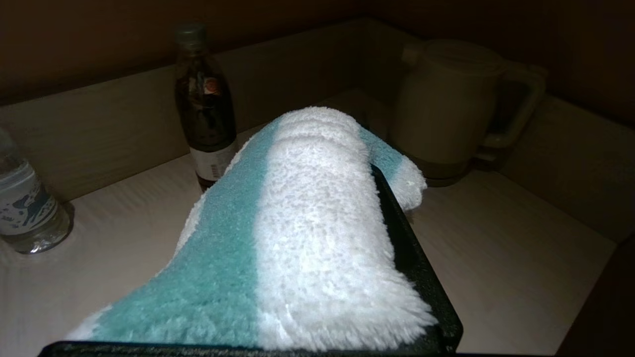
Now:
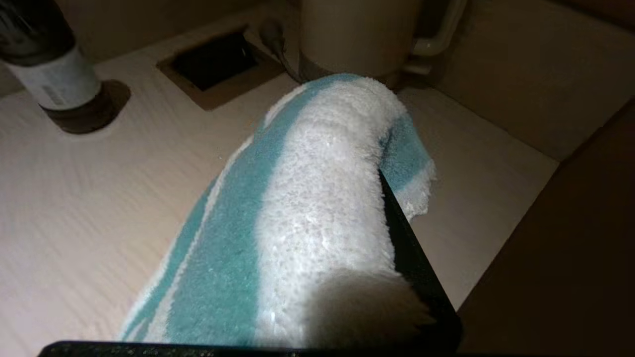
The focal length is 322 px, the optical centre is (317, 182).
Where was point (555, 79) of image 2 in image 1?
[609, 174]
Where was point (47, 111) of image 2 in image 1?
[202, 180]
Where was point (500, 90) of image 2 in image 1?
[559, 178]
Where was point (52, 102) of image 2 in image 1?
[211, 175]
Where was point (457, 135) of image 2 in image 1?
[522, 213]
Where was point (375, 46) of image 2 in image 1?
[458, 142]
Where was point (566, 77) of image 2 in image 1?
[620, 174]
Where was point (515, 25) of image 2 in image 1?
[573, 130]
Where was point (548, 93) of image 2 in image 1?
[604, 185]
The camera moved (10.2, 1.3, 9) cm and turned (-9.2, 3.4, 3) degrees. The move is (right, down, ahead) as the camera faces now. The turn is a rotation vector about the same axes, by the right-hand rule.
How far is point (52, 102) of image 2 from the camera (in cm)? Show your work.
In image 1: (211, 175)
Lens distortion: small
With the camera's turn undone = (211, 175) rotated by (9.2, -3.4, -3) degrees = (186, 128)
Disparity in x = 186 - 52 = 134 px
Pixels from centre = 186 - 317 = -131 px
Depth = (focal length × move right - pixels from centre × move ahead) / disparity = (322 × 10.2 - (-131) × 9) / 134 = (3284.4 - (-1179)) / 134 = 4463.4 / 134 = 33.3 cm
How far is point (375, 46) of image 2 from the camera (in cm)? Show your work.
In image 1: (458, 142)
Lens distortion: small
With the camera's turn undone = (458, 142) rotated by (9.2, -3.4, -3) degrees = (437, 83)
Disparity in x = 437 - 375 = 62 px
Pixels from centre = 437 - 317 = 120 px
Depth = (focal length × move right - pixels from centre × move ahead) / disparity = (322 × 10.2 - 120 × 9) / 62 = (3284.4 - 1080) / 62 = 2204.4 / 62 = 35.6 cm
